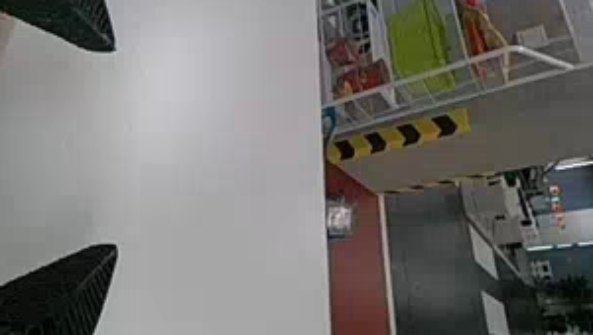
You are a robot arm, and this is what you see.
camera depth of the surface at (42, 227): 0.23 m
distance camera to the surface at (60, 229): 0.24 m
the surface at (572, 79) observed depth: 1.99 m
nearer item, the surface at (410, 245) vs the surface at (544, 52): The surface at (544, 52)
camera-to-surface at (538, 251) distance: 10.02 m
